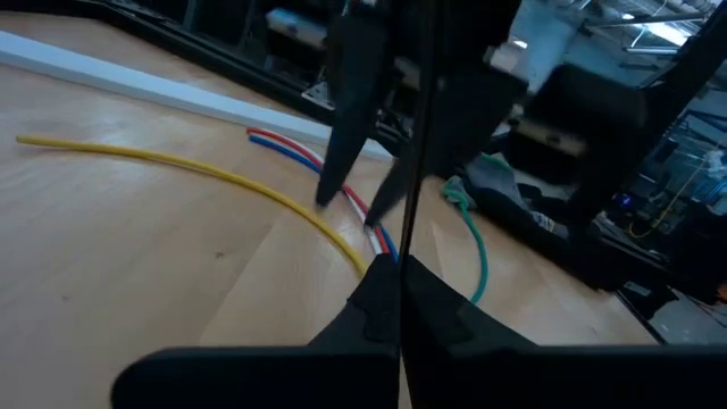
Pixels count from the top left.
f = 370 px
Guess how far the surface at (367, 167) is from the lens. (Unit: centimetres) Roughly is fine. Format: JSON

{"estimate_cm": 42}

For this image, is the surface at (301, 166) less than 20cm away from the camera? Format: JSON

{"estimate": false}

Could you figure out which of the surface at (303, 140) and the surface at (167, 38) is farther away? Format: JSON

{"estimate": "surface at (167, 38)"}

